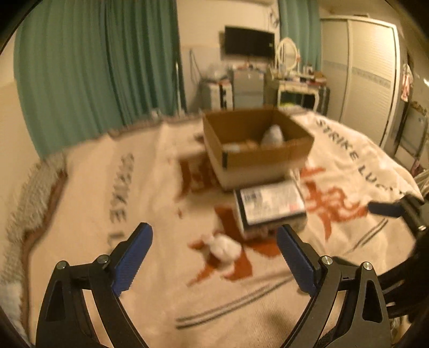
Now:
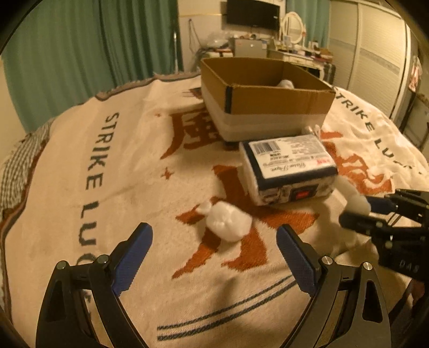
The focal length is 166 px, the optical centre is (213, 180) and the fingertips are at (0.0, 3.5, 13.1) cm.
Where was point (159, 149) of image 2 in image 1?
[172, 193]
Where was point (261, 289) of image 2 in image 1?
[248, 293]
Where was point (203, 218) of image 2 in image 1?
[208, 246]
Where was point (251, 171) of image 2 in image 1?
[240, 216]
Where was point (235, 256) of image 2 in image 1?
[230, 272]
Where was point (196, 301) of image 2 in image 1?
[203, 301]
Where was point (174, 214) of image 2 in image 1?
[186, 243]
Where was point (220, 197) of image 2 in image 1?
[219, 231]
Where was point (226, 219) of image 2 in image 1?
[223, 246]
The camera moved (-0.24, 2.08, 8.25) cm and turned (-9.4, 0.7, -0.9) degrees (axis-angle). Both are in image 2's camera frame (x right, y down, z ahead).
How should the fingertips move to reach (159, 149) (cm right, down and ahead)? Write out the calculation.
Same point in image 1: (172, 193)
Lens distortion: too large to triangulate
Depth by eye ≈ 26.8 cm
Right of the camera ≈ -9.1 cm
Down from the camera ≈ -5.2 cm
Offset = (right, down, depth) − fingertips = (-9.1, -5.2, 26.8) − (0.0, 3.5, 13.1) = (-9.1, -8.7, 13.7) cm
If I closed now, would that point be between the fingertips? no
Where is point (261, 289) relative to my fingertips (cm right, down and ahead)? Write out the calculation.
Same point in image 1: (248, 293)
Lens distortion: too large to triangulate
Depth by eye ≈ 12.7 cm
Right of the camera ≈ 4.6 cm
Down from the camera ≈ 10.4 cm
Offset = (right, down, depth) − fingertips = (4.6, 10.4, 12.7) − (0.0, 3.5, 13.1) = (4.6, 6.9, -0.4) cm
If I closed now, would that point be between the fingertips? no
